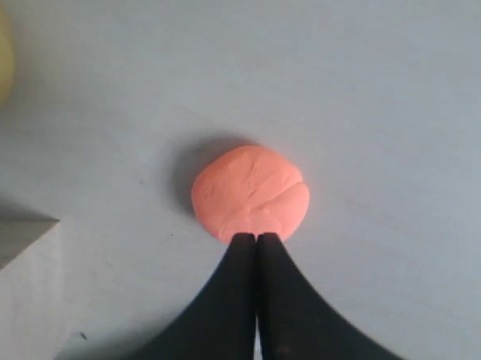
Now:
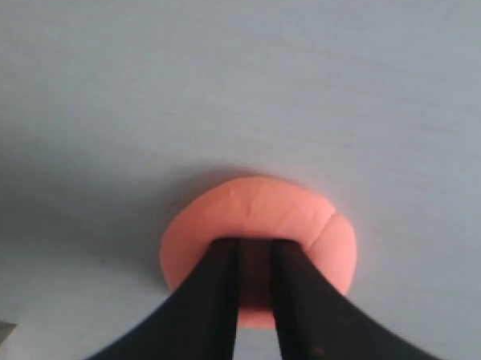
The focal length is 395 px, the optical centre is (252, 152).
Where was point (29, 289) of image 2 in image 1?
[79, 194]
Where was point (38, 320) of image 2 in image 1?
[79, 218]
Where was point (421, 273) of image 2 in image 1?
[348, 227]
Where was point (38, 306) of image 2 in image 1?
[82, 208]
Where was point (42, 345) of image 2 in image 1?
[75, 239]
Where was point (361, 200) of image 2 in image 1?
[317, 170]
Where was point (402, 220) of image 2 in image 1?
[341, 188]
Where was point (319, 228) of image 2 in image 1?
[288, 179]
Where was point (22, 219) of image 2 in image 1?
[90, 142]
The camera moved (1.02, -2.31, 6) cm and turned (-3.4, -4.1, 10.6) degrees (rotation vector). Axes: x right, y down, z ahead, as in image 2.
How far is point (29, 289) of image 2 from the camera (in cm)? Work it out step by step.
Match in image 1: (79, 194)
Lens distortion: small
With the camera's turn undone = (79, 194) rotated by (3.4, 4.1, -10.6) degrees = (121, 197)
Parallax in x = 121 − 29 = 92 px
Pixels from centre = 121 − 252 = -131 px
Depth = (focal length × move right − pixels from centre × move ahead) ÷ parallax = (395 × 1.02 − (-131) × 6) ÷ 92 = (402.9 − (-786)) ÷ 92 = 1188.9 ÷ 92 = 12.9 cm
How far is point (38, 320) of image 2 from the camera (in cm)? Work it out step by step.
Match in image 1: (79, 218)
Lens distortion: small
With the camera's turn undone = (79, 218) rotated by (3.4, 4.1, -10.6) degrees = (125, 220)
Parallax in y = 220 − 320 = -100 px
Pixels from centre = 220 − 152 = 68 px
Depth = (focal length × move down − pixels from centre × move ahead) ÷ parallax = (395 × (-2.31) − 68 × 6) ÷ (-100) = (-912.45 − 408) ÷ (-100) = -1320.45 ÷ (-100) = 13.2 cm
